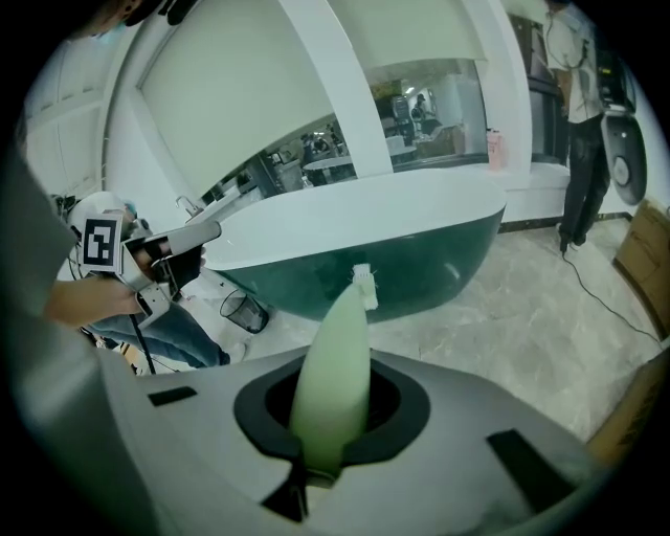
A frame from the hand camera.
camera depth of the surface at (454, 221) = 322 millimeters
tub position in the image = (419, 267)
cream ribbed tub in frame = No
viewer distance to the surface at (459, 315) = 624 millimeters
